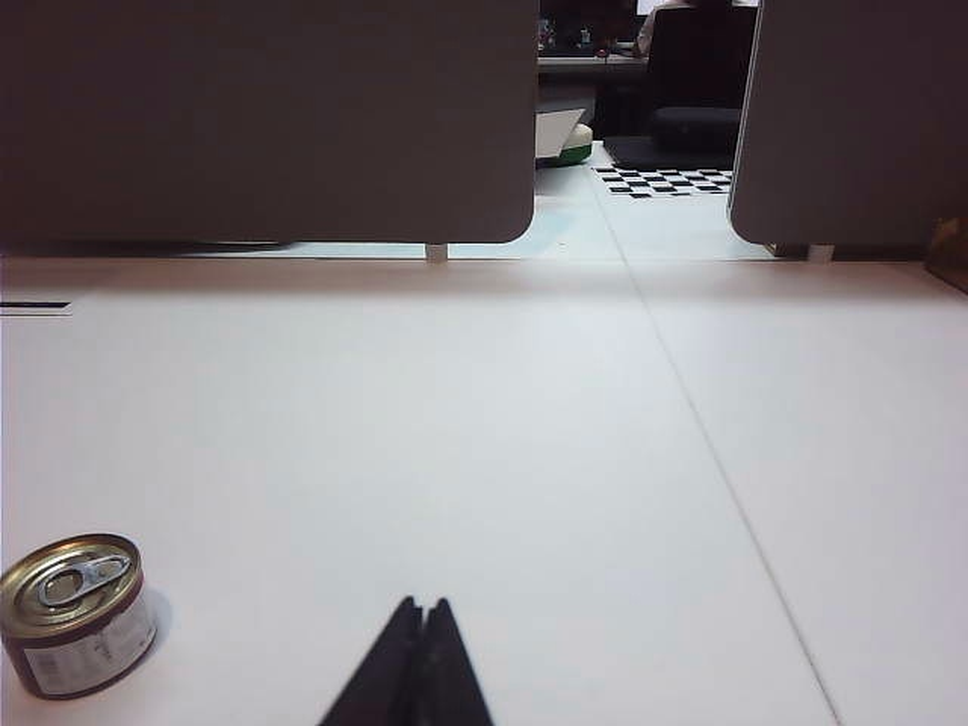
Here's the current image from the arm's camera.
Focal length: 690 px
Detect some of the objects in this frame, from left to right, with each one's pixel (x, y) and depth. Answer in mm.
small tin can: [76, 617], 259 mm
gray partition panel: [121, 120], 653 mm
black white checkerboard: [623, 182], 1047 mm
black office chair: [699, 59], 2710 mm
gray partition panel: [855, 127], 646 mm

